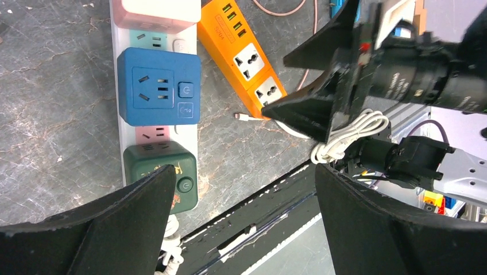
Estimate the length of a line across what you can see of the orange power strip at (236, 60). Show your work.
Physical size ≈ 5.5 cm
Opposite edges: (221, 70), (260, 47)
Apparent size = √((260 - 221)² + (70 - 47)²) = 45 px
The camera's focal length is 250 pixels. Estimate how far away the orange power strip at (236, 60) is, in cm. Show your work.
Depth = focal length × physical size / apparent size = 250 × 5.5 / 45 = 30.6 cm
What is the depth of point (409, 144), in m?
0.423
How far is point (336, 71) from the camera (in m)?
0.183
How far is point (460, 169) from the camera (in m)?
0.365
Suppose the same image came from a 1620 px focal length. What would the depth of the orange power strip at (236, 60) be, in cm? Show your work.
Depth = focal length × physical size / apparent size = 1620 × 5.5 / 45 = 198.0 cm
